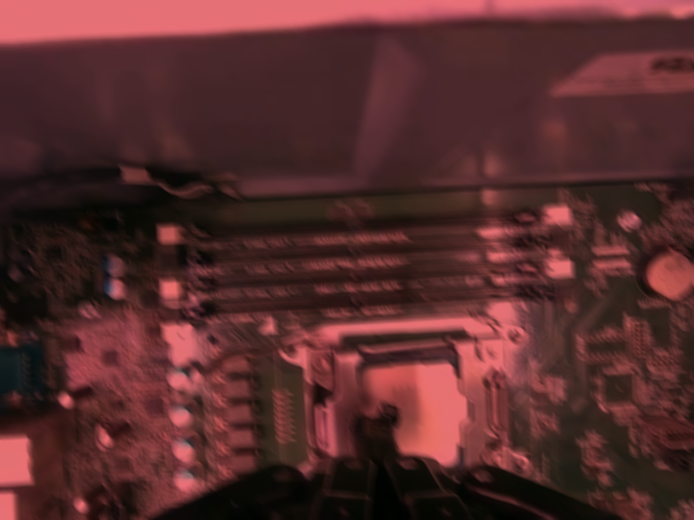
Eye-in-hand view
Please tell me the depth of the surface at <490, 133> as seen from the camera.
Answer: 10.6 centimetres
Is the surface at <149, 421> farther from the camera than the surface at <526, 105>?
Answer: yep
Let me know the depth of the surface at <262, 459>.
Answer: 18.3 centimetres
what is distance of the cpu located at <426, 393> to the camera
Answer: 17.6 centimetres
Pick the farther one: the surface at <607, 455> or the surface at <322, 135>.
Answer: the surface at <607, 455>
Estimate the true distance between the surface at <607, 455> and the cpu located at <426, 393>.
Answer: 8.9 centimetres
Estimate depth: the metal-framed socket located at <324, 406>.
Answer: 17.2 centimetres
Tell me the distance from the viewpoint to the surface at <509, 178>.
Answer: 16.6 centimetres
